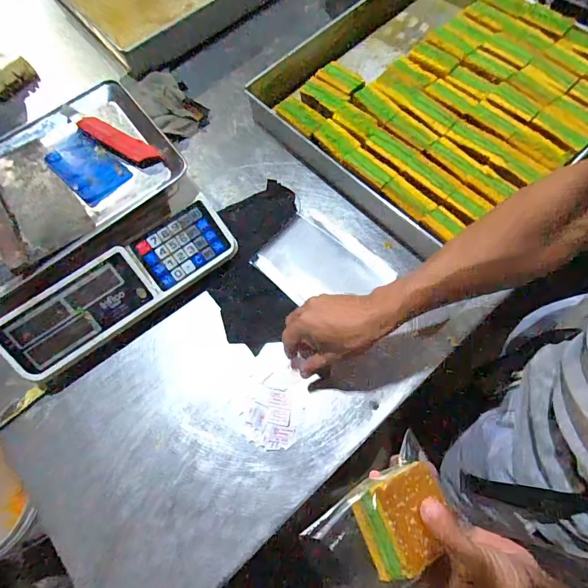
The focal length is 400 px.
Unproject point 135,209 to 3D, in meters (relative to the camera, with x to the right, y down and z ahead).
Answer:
(-0.212, -0.113, 0.533)

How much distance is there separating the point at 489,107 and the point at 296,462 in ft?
1.841

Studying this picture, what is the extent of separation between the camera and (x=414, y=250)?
57.6cm

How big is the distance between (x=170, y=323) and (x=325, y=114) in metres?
0.385

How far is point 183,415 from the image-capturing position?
0.520 meters

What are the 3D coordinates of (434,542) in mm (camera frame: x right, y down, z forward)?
(116, 205, 329)

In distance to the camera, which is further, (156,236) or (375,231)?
(375,231)

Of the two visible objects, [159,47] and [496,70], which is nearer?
[496,70]

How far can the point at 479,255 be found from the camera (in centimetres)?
37.8

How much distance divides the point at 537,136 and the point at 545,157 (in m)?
0.042

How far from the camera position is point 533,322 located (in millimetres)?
590

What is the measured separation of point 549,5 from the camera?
0.658 meters

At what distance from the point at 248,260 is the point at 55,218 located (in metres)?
0.260

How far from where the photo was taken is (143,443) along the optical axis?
0.505 m

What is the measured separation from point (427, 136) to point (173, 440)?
1.769 ft

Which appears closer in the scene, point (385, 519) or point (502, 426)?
point (385, 519)

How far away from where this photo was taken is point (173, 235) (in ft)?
1.808

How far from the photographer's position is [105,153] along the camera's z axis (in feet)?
1.813

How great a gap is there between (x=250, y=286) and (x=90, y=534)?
0.354 m

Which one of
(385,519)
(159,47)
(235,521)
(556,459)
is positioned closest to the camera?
(385,519)

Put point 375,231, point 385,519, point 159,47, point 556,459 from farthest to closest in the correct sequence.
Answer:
point 159,47, point 375,231, point 556,459, point 385,519

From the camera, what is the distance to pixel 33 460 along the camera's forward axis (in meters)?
0.498

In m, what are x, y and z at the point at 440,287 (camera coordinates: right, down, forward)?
(0.146, -0.007, 0.397)
